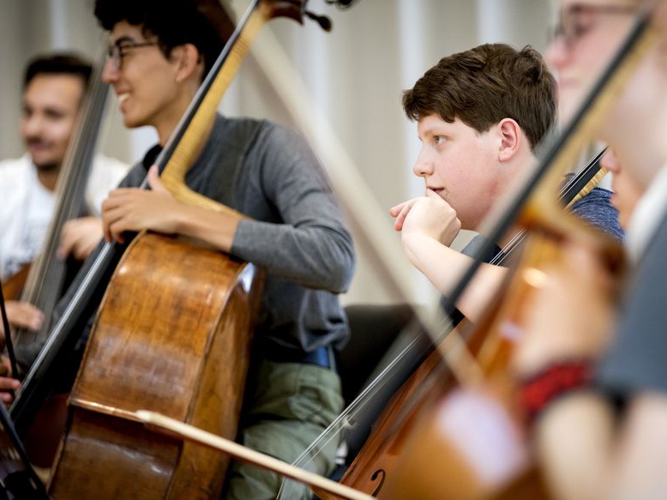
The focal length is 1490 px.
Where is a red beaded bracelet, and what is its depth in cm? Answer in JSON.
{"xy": [551, 386], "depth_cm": 130.3}
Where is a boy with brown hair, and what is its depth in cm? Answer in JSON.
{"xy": [479, 159], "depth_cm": 227.3}
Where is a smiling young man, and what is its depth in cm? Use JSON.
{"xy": [266, 227], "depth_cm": 248.1}
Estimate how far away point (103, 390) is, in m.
2.332
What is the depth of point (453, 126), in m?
2.285
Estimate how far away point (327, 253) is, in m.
2.505
